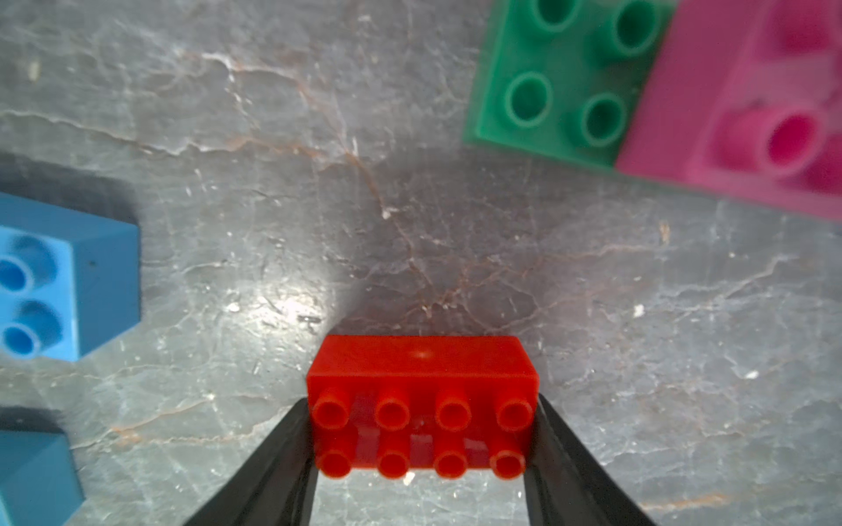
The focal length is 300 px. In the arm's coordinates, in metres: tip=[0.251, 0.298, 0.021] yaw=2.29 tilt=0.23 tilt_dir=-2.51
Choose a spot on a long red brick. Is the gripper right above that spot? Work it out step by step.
Long red brick: pixel (421, 400)
Spot straight below the gripper: (430, 425)
Offset right in the picture ≈ -0.003 m
Offset up in the picture ≈ 0.016 m
Picture right, in the arm's axes = (cos(yaw), sin(yaw)) = (cos(2.29), sin(2.29)) = (-0.659, 0.752)
Picture up, in the arm's axes = (-sin(yaw), cos(yaw)) = (-0.752, -0.659)
Move = offset right × picture right + offset up × picture up = -0.003 × (-0.659, 0.752) + 0.016 × (-0.752, -0.659) = (-0.010, -0.013) m
Target = tip + move = (0.251, 0.298) + (-0.010, -0.013) = (0.241, 0.285) m
Distance to move = √((-0.010)² + (-0.013)²) = 0.016 m
Lined up (within 0.02 m)? 0.016 < 0.02, so yes
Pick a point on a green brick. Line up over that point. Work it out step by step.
Green brick: pixel (561, 77)
Spot straight below the gripper: (430, 425)
Offset right in the picture ≈ 0.025 m
Offset up in the picture ≈ 0.091 m
Picture right, in the arm's axes = (cos(yaw), sin(yaw)) = (cos(2.29), sin(2.29)) = (-0.659, 0.752)
Picture up, in the arm's axes = (-sin(yaw), cos(yaw)) = (-0.752, -0.659)
Move = offset right × picture right + offset up × picture up = 0.025 × (-0.659, 0.752) + 0.091 × (-0.752, -0.659) = (-0.085, -0.041) m
Target = tip + move = (0.251, 0.298) + (-0.085, -0.041) = (0.166, 0.257) m
Distance to move = √((-0.085)² + (-0.041)²) = 0.094 m
Lined up already (within 0.02 m)? 0.094 ≥ 0.02, so no
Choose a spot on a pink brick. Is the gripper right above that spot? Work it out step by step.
Pink brick: pixel (747, 104)
Spot straight below the gripper: (430, 425)
Offset right in the picture ≈ 0.046 m
Offset up in the picture ≈ 0.082 m
Picture right, in the arm's axes = (cos(yaw), sin(yaw)) = (cos(2.29), sin(2.29)) = (-0.659, 0.752)
Picture up, in the arm's axes = (-sin(yaw), cos(yaw)) = (-0.752, -0.659)
Move = offset right × picture right + offset up × picture up = 0.046 × (-0.659, 0.752) + 0.082 × (-0.752, -0.659) = (-0.092, -0.019) m
Target = tip + move = (0.251, 0.298) + (-0.092, -0.019) = (0.159, 0.279) m
Distance to move = √((-0.092)² + (-0.019)²) = 0.094 m
Lined up (within 0.02 m)? 0.094 ≥ 0.02, so no
